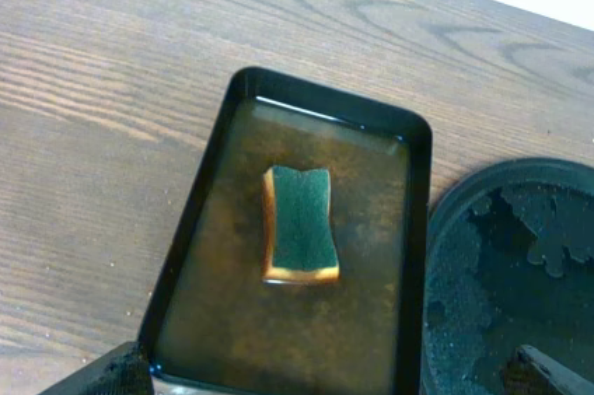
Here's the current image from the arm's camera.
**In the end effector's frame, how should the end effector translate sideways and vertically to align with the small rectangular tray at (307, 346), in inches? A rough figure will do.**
left 1, then down 7

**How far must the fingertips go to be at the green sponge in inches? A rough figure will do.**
10

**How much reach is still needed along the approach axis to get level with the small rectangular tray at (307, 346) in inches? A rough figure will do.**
7

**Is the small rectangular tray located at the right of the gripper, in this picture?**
Nope.

